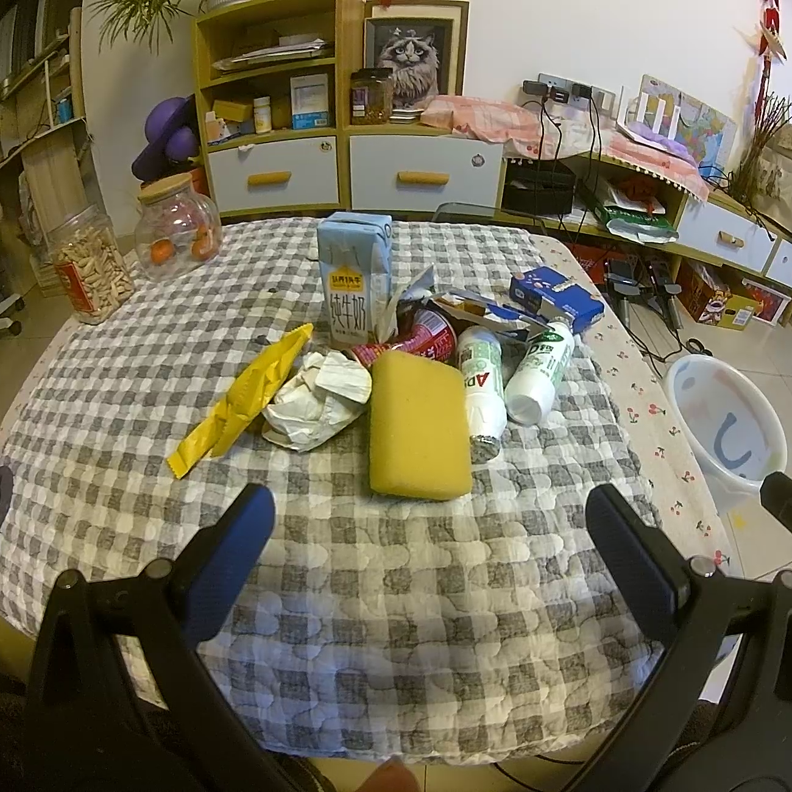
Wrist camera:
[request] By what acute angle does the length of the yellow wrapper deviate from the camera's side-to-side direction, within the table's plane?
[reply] 49°
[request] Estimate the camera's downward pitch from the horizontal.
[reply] 48°
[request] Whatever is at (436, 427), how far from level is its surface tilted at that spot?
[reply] 33°
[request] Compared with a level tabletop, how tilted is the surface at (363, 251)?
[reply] 84°
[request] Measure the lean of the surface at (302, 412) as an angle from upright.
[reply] 31°
